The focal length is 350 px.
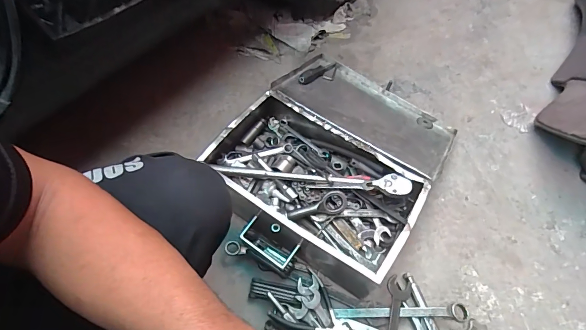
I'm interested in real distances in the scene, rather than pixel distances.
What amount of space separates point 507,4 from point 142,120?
129.1 centimetres

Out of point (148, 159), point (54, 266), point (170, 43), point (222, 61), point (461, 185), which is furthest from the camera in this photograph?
point (222, 61)

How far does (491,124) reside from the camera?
0.924 m

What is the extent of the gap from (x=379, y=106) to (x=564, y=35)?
2.570 feet

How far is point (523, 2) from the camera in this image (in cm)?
127.9

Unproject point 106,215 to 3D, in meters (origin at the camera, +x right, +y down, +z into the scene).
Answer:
(-0.152, 0.041, 0.286)

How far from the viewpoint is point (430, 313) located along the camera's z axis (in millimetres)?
634

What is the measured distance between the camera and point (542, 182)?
828 mm

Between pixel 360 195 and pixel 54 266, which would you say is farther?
pixel 360 195

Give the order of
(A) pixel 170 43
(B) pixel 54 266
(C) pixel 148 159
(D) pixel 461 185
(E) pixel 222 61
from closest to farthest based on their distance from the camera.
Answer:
(B) pixel 54 266, (C) pixel 148 159, (A) pixel 170 43, (D) pixel 461 185, (E) pixel 222 61

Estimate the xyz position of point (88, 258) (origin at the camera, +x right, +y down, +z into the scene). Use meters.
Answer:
(-0.153, 0.070, 0.263)

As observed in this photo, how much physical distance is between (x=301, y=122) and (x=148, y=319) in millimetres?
622

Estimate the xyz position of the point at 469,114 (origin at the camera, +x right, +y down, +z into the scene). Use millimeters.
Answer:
(470, -133, 934)

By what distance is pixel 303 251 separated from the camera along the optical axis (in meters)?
0.673

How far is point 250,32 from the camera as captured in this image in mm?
1052

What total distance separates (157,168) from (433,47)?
95.0 centimetres

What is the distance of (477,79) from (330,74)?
44.7 cm

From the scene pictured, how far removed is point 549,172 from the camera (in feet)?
2.771

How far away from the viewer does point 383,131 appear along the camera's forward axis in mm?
786

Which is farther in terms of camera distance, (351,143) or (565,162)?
(565,162)

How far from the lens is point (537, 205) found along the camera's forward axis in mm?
796

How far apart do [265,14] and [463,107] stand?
2.025ft

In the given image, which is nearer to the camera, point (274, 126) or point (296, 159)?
point (296, 159)
